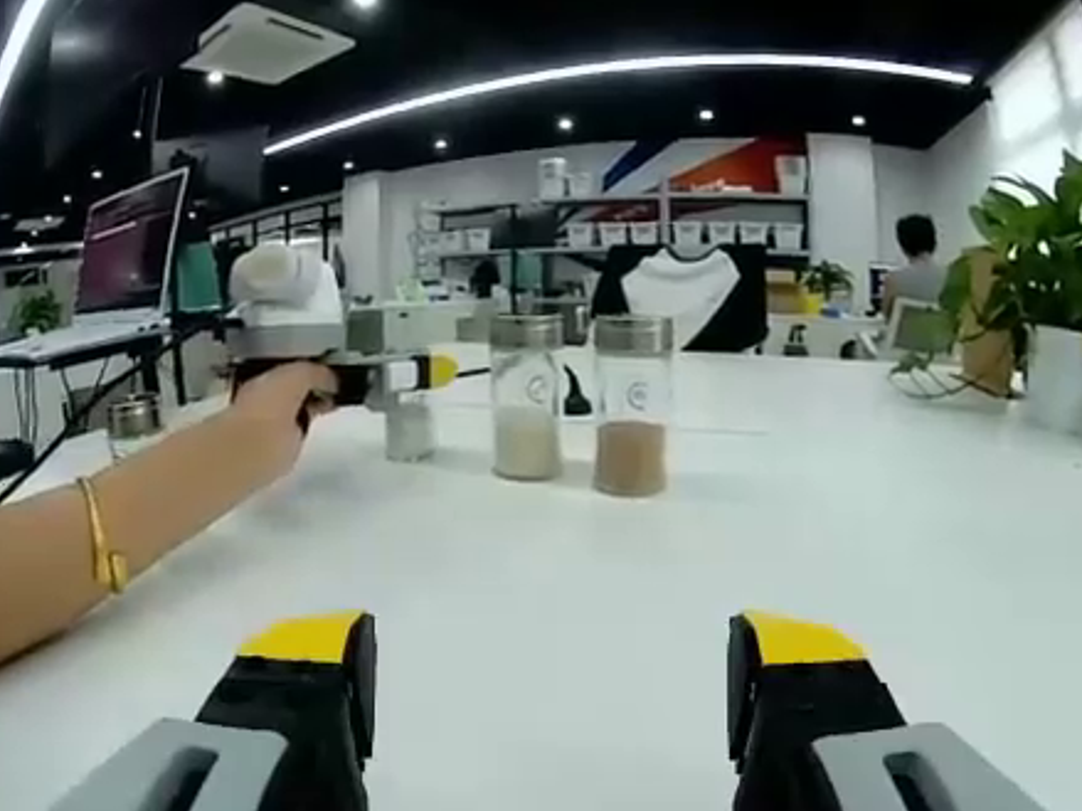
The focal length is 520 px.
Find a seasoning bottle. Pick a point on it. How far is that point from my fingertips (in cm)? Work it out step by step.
Where the fingertips would meet: pixel (594, 599), depth ≈ 12.8 cm
Seasoning bottle: pixel (632, 343), depth ≈ 33.9 cm
Forward = object depth - fingertip depth = 33.9 - 12.8 = 21.1 cm
Right of the fingertips ≈ 4.2 cm
Down from the fingertips ≈ -8.4 cm
Straight-line distance = sqrt(forward^2 + right^2 + down^2) = sqrt(21.1^2 + 4.2^2 + (-8.4)^2) = 23.1 cm
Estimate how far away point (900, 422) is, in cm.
51.5
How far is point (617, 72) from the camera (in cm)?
413.1
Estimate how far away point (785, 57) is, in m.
2.872
